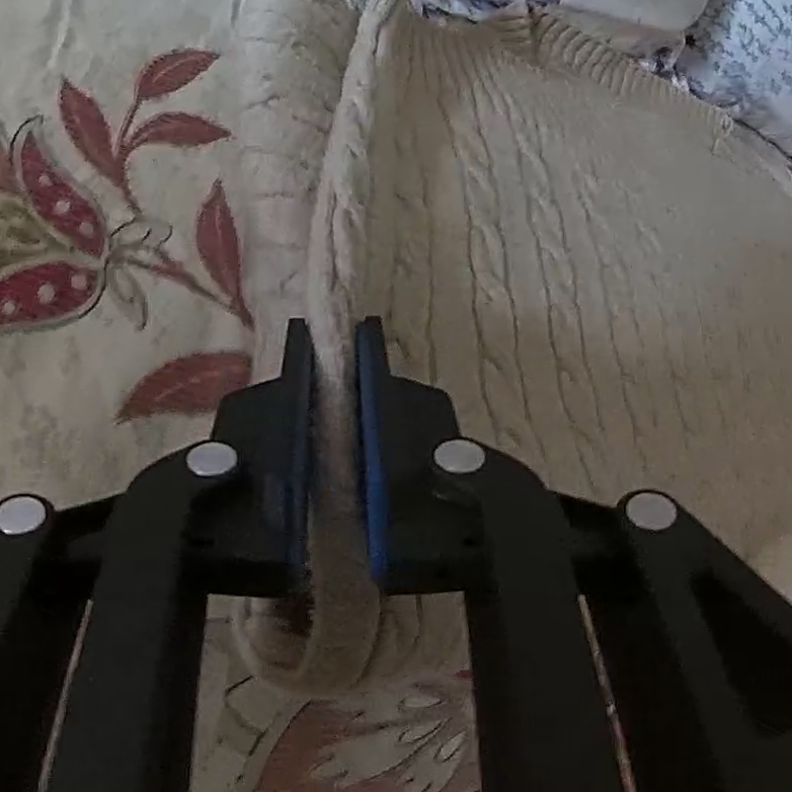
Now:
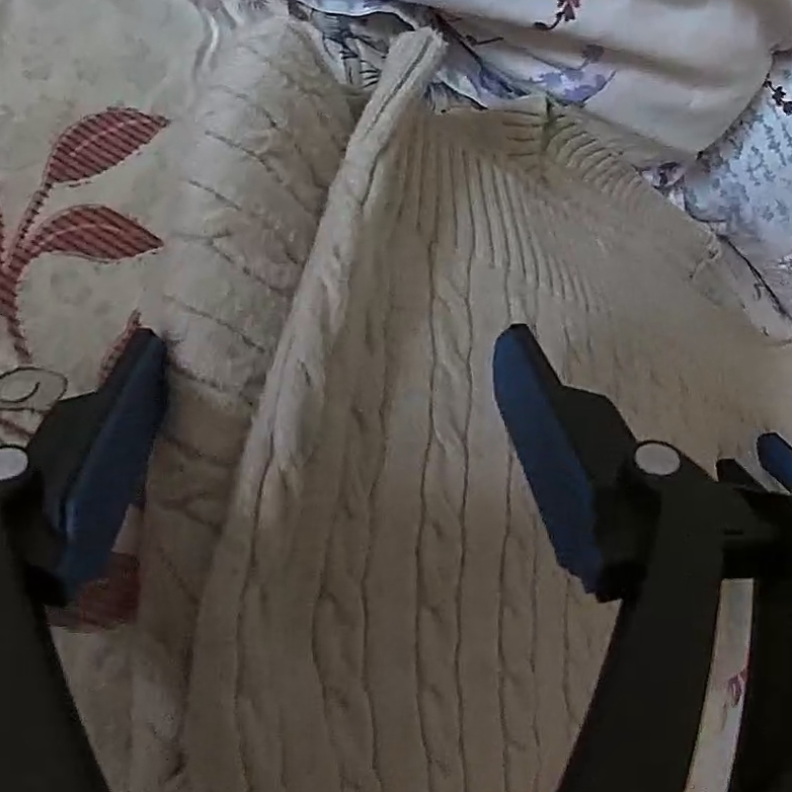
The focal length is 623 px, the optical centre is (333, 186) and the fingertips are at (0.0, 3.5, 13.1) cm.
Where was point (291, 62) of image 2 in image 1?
out of view
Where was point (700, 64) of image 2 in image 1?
out of view
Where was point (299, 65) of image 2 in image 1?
out of view
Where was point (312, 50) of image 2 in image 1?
out of view
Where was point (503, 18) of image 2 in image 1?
out of view
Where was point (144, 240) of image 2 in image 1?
[215, 132]
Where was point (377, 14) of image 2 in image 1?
out of view
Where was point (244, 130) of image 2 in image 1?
[275, 30]
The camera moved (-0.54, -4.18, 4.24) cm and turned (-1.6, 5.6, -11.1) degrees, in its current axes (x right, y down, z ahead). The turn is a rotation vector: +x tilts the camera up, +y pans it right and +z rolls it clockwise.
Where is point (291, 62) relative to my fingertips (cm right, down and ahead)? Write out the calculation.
Match in image 1: out of view, so can't triangulate
Estimated depth ~ 14.7 cm
Right of the camera = (x - centre x) * depth / focal length = (291 - 333) * 14.7 / 623 = -1.0 cm
Down from the camera = (y - centre y) * depth / focal length = (62 - 186) * 14.7 / 623 = -2.9 cm
From the fingertips = (right, down, depth) - fingertips = (-1.0, -2.9, 14.7) - (0.0, 3.5, 13.1) = (-1.0, -6.4, 1.6) cm
Is that point where the fingertips would close? no
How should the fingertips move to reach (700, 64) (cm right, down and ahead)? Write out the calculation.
Match in image 1: out of view, so can't triangulate
Estimated depth ~ 22.1 cm
Right of the camera ~ 15.1 cm
Down from the camera ~ -5.1 cm
From the fingertips = (right, down, depth) - fingertips = (15.1, -5.1, 22.1) - (0.0, 3.5, 13.1) = (15.1, -8.6, 9.0) cm
Is that point where the fingertips would close? no
